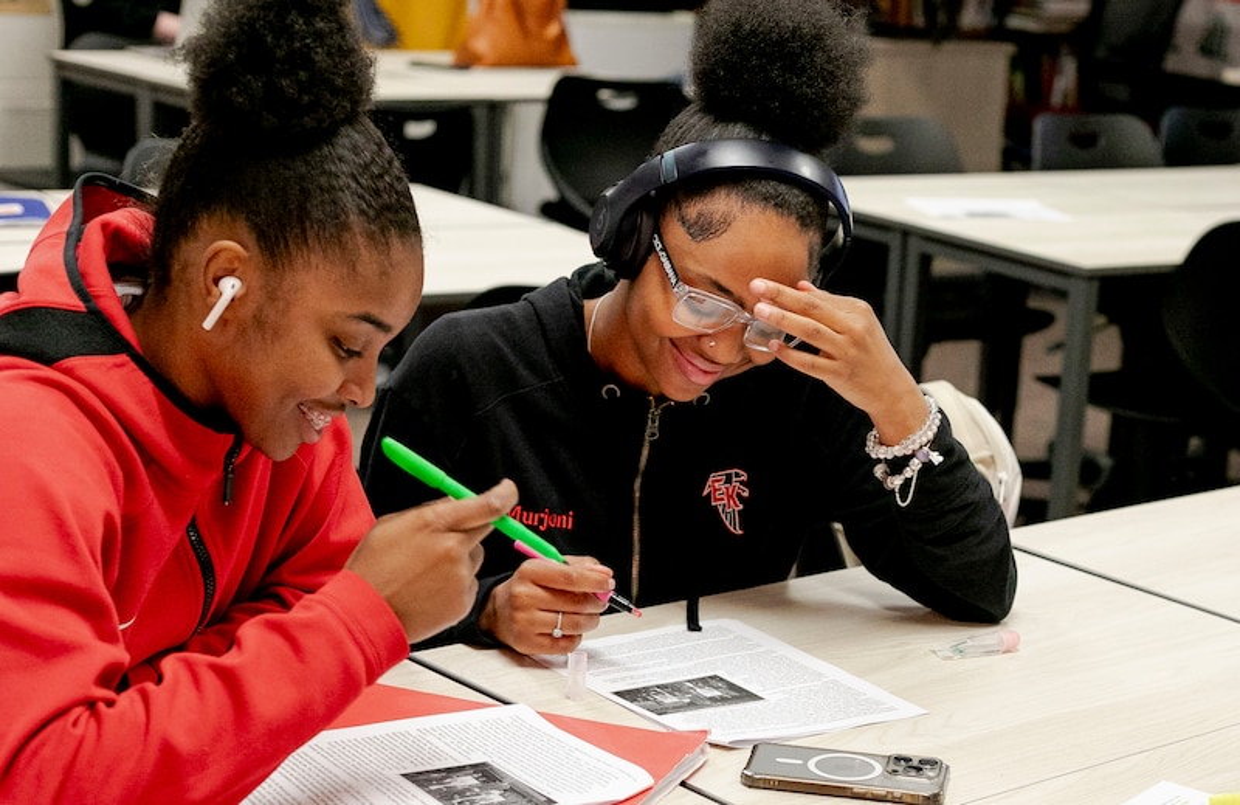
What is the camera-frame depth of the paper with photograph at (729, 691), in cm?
142.6
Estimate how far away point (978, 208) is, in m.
3.633
